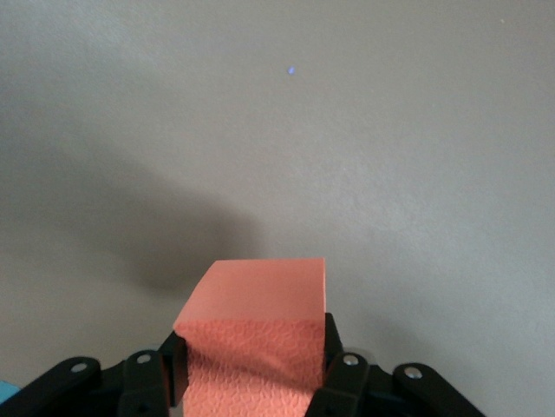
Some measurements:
The distance between the camera and point <321, 402> comes out to 8.7 centimetres.
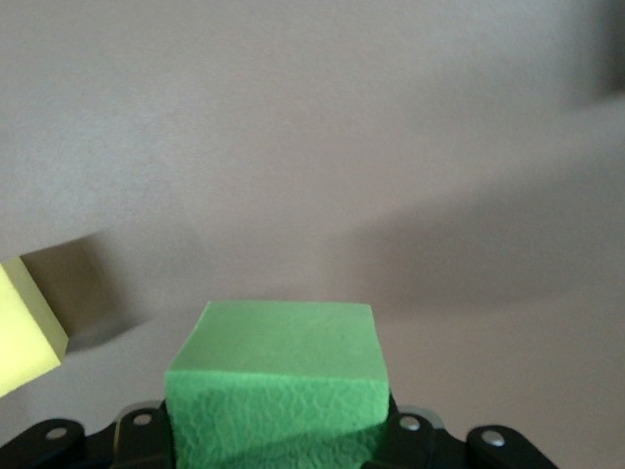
The distance between the camera and point <420, 310> comes out to 27.6 centimetres.
